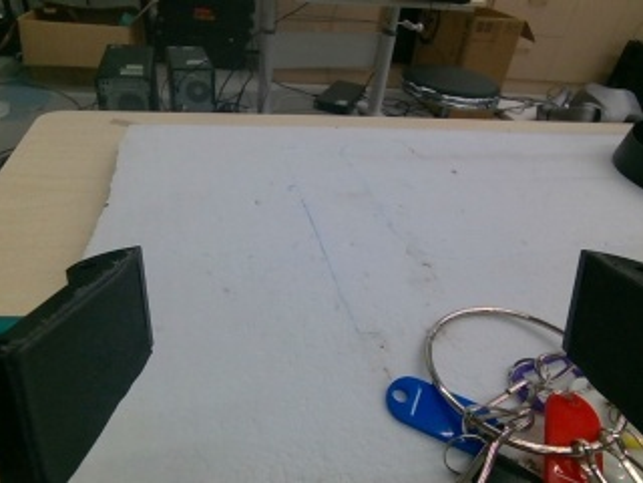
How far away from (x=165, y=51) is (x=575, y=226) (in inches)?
71.49

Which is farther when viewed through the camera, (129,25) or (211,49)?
(211,49)

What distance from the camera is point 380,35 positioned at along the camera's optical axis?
1962 mm

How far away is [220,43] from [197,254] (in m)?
2.616

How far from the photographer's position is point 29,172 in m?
0.340

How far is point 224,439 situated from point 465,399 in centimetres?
10.3

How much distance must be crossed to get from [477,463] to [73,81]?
267.3 cm

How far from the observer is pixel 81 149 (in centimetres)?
38.0

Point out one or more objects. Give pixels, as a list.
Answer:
- key ring (499, 389)

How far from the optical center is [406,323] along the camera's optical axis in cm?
23.0

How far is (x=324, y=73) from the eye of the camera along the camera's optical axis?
2.601 m

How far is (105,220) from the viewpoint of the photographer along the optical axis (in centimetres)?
27.1

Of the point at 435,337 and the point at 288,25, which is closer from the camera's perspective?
the point at 435,337

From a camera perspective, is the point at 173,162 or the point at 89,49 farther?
the point at 89,49

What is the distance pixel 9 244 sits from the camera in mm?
269

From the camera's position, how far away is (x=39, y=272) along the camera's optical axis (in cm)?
25.1

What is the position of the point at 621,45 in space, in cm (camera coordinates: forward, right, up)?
(266.3, 182.5, 119.1)

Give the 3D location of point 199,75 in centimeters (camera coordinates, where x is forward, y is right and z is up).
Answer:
(161.0, -45.3, 61.6)
